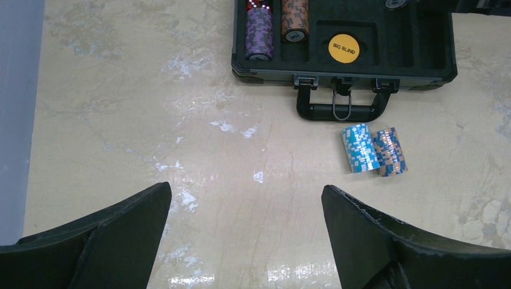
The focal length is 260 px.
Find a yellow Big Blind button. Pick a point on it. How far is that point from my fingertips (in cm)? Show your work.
Where the fingertips would meet: at (246, 188), depth: about 14.8 cm
Yellow Big Blind button: at (343, 45), depth: about 39.5 cm
Ahead = object depth - fingertip depth = 39.5 - 14.8 = 24.7 cm
Right of the fingertips: about 13.6 cm
Down from the fingertips: about -17.8 cm
Total distance = sqrt(ahead^2 + right^2 + down^2) = sqrt(24.7^2 + 13.6^2 + (-17.8)^2) = 33.3 cm
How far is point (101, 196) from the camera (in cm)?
37.9
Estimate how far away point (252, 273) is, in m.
0.377
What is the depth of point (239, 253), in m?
0.380
